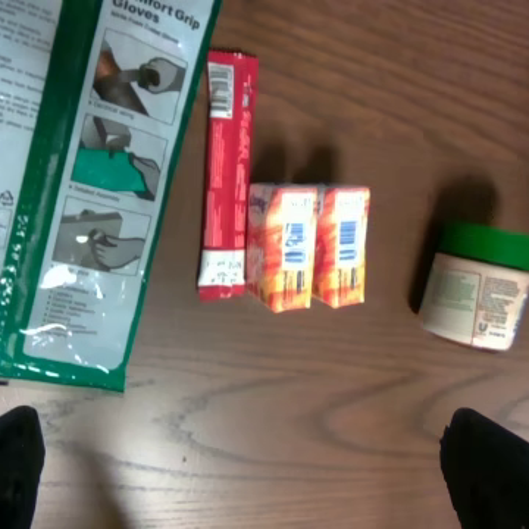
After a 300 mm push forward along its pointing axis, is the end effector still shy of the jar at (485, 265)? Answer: no
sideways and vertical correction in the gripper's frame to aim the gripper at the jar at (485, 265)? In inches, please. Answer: To line the gripper up with the jar at (485, 265) in its own frame, it should move 6.6 in right and 2.7 in down.
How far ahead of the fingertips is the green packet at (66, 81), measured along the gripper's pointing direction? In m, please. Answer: 0.207 m ahead.
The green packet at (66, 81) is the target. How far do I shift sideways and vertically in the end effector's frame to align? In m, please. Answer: It's 0.094 m left and 0.048 m up in the gripper's frame.
